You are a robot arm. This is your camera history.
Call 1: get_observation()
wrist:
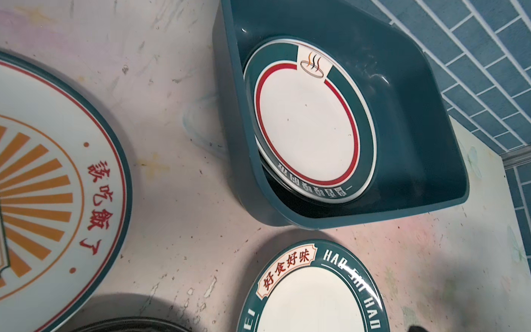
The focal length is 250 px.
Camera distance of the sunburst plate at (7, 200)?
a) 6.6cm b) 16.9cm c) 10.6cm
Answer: b)
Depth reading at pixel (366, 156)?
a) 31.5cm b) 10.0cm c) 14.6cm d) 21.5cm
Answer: a)
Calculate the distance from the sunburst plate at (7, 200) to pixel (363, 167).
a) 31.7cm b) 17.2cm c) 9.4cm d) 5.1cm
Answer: a)
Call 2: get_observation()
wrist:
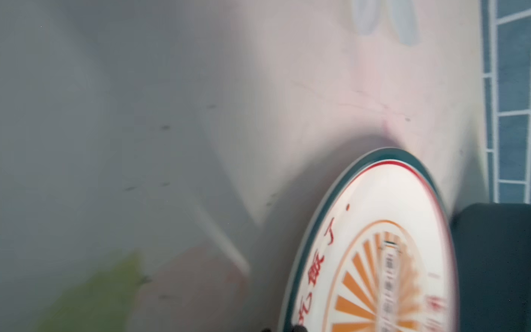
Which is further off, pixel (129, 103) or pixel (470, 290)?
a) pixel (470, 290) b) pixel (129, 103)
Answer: a)
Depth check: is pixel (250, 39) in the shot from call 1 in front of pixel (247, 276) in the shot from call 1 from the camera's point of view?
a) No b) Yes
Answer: a)
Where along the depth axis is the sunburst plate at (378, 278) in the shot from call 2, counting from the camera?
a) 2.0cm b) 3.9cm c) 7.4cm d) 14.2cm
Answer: d)
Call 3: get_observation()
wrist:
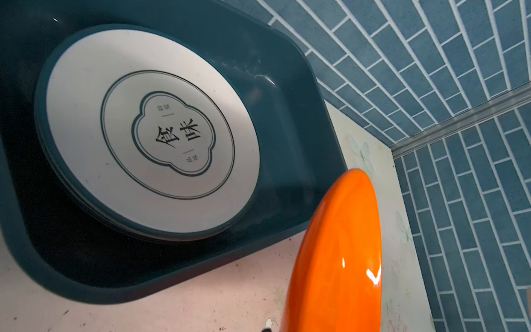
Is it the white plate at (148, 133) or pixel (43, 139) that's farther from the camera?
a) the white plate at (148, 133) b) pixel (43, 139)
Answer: a)
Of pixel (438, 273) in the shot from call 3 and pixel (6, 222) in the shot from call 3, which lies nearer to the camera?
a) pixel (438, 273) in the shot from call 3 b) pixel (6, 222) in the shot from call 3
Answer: b)
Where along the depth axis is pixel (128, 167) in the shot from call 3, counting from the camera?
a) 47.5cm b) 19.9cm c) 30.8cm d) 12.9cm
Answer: b)
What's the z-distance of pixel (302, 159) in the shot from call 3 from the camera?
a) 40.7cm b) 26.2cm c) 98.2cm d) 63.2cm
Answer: a)
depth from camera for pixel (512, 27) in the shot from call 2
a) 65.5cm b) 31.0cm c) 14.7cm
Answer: b)
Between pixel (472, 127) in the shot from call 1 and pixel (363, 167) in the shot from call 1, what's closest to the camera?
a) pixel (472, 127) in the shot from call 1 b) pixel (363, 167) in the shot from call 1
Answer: b)
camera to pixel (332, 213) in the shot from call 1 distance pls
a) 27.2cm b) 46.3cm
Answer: a)
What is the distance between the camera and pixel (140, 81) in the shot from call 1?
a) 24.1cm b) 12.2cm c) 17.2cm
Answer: a)
